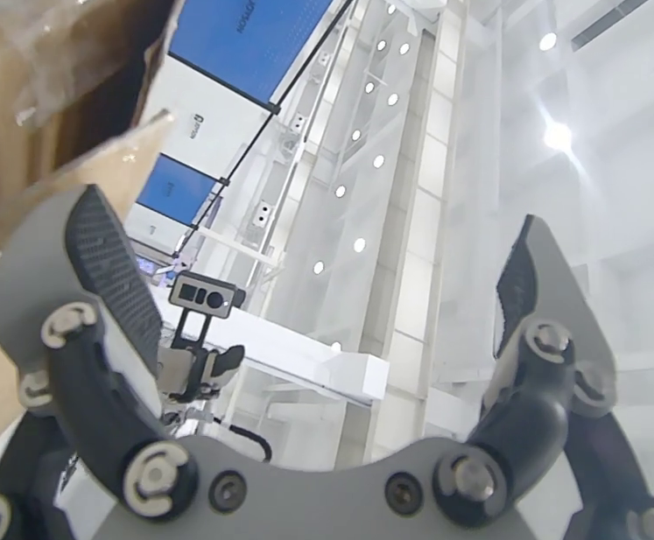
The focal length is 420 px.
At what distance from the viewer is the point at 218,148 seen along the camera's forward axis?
3805 mm

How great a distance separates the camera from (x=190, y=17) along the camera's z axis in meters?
2.558

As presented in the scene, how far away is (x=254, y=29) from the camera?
2536 mm

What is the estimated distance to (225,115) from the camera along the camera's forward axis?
3364mm

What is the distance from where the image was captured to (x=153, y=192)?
4.914 meters

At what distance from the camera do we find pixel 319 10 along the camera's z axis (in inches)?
91.58

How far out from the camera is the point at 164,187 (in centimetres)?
476.6

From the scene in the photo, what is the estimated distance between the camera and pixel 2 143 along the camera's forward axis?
0.407 ft
